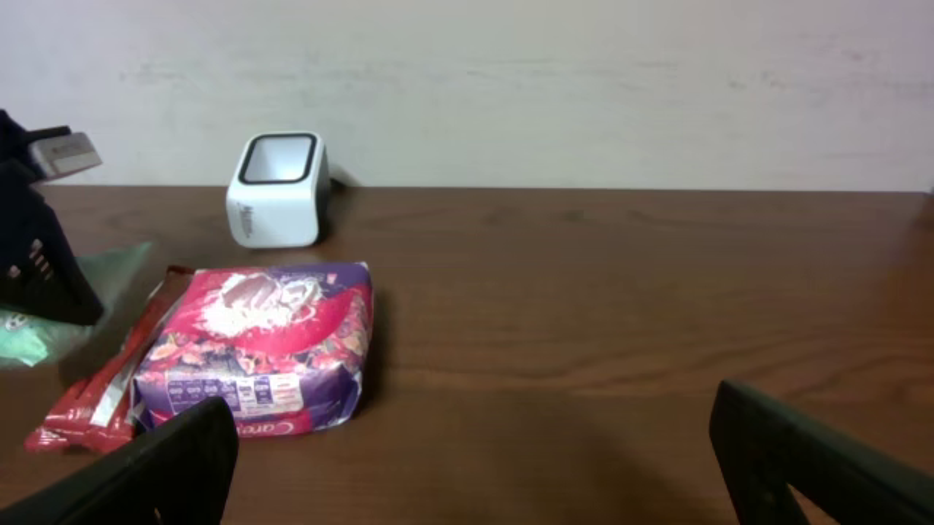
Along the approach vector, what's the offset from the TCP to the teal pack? 16.6 centimeters forward.
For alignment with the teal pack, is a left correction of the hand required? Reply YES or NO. YES
